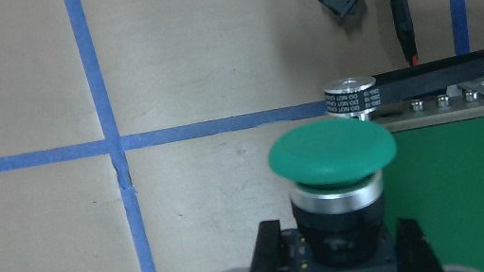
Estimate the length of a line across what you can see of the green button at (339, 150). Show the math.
True size ≈ 4.0 cm
Edges: (269, 156), (395, 147)
Apparent size = √((395 - 269)² + (156 - 147)²) = 126 px
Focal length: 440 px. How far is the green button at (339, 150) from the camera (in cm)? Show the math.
Depth = focal length · true size / apparent size = 440 · 4.0 / 126 = 14.0 cm
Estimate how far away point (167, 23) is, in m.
0.278
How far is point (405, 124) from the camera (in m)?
0.222
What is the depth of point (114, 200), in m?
0.301
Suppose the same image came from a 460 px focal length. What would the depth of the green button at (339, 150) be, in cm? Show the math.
Depth = focal length · true size / apparent size = 460 · 4.0 / 126 = 14.6 cm
